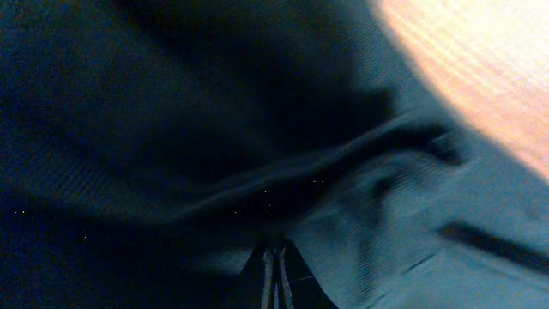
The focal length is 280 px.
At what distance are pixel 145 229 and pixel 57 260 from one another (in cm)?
2.9

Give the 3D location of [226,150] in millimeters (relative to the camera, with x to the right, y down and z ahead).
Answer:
(-23, -2, 129)

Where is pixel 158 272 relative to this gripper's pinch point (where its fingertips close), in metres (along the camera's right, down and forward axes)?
(-0.047, 0.014, 0.017)

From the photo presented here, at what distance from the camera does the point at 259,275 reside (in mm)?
69

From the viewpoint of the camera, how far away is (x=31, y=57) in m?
0.089

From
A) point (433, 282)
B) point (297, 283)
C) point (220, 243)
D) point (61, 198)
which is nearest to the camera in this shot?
point (297, 283)

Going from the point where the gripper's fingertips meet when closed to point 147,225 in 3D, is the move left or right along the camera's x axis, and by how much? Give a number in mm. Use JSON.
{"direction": "left", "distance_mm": 51}

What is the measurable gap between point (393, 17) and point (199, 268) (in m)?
0.148

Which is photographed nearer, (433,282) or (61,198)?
(61,198)

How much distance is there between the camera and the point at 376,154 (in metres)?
0.152

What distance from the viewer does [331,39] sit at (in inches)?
5.08

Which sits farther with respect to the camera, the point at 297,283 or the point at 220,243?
the point at 220,243

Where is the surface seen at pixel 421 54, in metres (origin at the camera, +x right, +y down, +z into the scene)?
(0.078, -0.054, 0.149)

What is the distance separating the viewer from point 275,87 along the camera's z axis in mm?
132

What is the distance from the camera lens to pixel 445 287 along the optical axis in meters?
0.197

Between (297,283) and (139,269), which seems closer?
(297,283)

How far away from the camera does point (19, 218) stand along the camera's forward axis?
0.300 feet

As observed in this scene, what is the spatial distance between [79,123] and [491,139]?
0.787 ft

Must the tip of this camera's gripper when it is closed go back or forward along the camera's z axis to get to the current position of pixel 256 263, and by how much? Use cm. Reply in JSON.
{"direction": "back", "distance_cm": 2.1}

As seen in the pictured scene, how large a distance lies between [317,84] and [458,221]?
149mm

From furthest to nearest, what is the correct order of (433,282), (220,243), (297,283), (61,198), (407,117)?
(433,282) > (407,117) > (220,243) > (61,198) > (297,283)

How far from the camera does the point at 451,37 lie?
0.517 feet

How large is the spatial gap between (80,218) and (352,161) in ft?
0.403

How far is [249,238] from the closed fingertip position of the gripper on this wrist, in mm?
32

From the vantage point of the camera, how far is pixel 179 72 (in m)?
0.114

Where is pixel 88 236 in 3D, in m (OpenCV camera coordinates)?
(-0.070, 0.030, 0.102)
